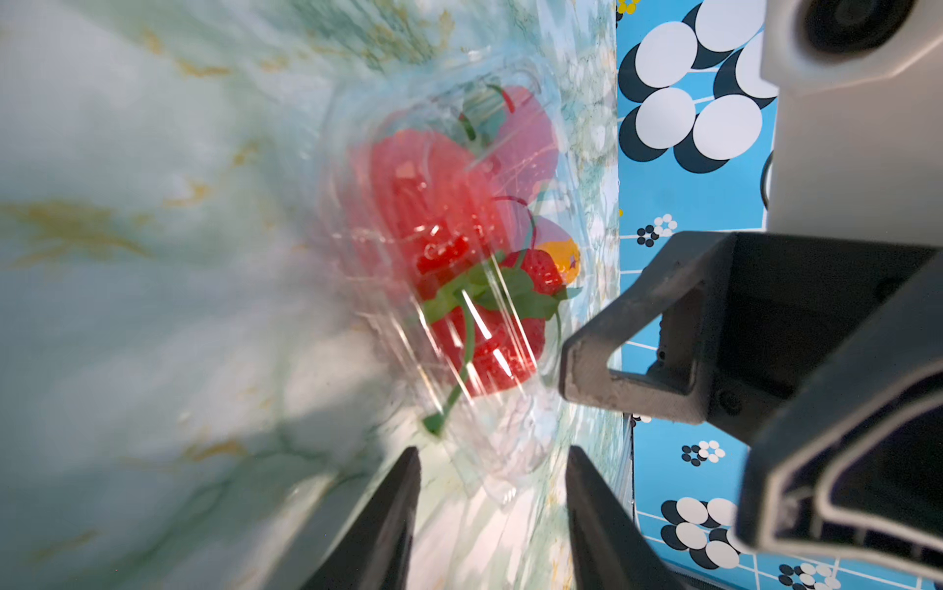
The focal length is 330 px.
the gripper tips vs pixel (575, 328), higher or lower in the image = lower
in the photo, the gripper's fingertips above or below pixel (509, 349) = below
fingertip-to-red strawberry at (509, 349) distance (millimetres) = 31
